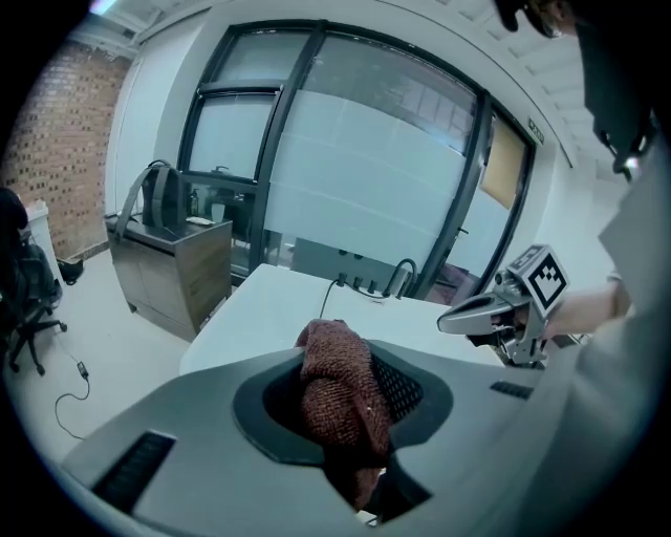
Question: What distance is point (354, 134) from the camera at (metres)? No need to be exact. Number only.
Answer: 0.97

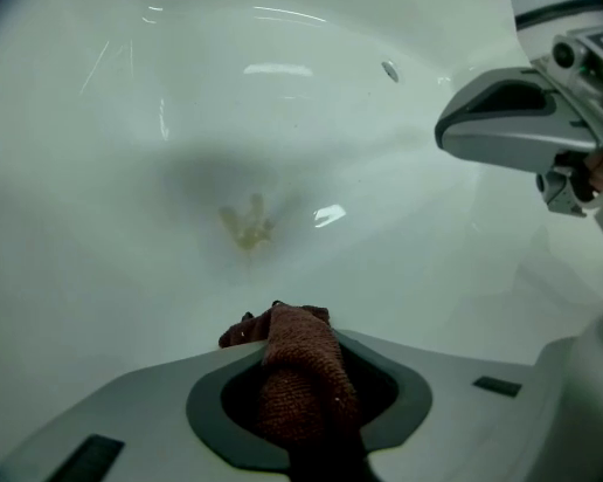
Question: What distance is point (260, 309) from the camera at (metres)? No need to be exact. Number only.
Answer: 0.17

